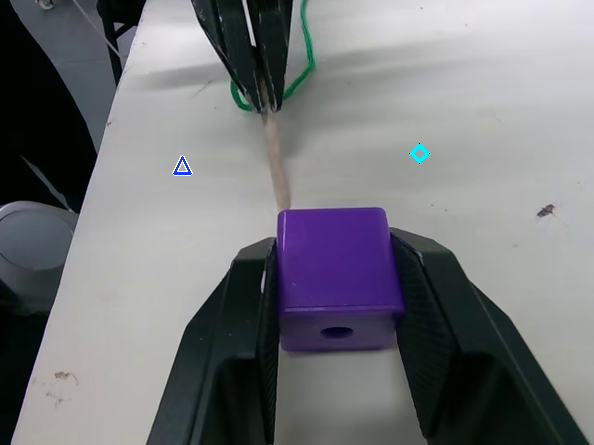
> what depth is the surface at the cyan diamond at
Approximately 13 centimeters
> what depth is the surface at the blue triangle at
Approximately 14 centimeters
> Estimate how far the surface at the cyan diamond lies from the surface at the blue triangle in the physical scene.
Approximately 9 centimeters
